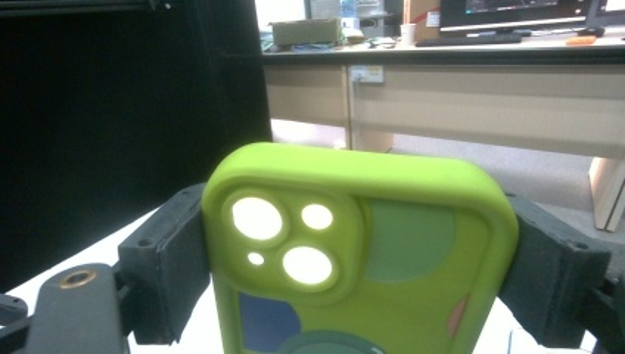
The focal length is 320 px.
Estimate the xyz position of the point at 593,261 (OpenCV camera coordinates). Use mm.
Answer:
(58, 18, 66)

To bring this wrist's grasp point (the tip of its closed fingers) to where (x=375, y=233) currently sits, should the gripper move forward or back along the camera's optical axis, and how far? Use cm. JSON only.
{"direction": "back", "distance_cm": 3.2}

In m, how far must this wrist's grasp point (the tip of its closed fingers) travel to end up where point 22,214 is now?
1.195

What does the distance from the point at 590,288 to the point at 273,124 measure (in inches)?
121.89

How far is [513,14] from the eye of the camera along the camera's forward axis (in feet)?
4.912

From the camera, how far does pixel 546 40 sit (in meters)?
1.309

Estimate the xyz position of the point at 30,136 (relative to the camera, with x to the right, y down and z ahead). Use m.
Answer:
(-0.825, -0.120, 0.929)

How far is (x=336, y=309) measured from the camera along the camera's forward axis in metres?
0.090

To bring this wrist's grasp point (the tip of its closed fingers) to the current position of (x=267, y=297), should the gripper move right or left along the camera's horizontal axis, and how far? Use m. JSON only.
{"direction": "left", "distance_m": 0.022}

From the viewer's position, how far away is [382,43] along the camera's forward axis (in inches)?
67.33

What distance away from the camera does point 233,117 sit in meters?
1.559

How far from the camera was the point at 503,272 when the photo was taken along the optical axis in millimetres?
80

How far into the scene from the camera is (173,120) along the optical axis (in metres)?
1.398

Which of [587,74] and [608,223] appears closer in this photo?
[587,74]

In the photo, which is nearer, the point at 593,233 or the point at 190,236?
the point at 190,236

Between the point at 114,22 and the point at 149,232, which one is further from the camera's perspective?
the point at 114,22

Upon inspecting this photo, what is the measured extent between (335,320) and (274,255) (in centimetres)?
2.7

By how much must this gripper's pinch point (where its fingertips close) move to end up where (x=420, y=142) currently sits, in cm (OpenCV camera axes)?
(80.2, -26.9, 228.6)

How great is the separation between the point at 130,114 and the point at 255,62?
0.538 m

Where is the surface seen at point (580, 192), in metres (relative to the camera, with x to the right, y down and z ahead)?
(1.418, 0.080, 1.685)

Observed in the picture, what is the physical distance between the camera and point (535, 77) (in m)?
1.275

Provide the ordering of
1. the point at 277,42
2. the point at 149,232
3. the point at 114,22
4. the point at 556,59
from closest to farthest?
1. the point at 149,232
2. the point at 556,59
3. the point at 114,22
4. the point at 277,42

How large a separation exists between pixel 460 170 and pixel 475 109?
1574 millimetres

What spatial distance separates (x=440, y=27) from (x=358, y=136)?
702 mm

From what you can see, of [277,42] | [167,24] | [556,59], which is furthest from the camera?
[277,42]

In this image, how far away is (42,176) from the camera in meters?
0.967

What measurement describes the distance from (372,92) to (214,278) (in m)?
1.678
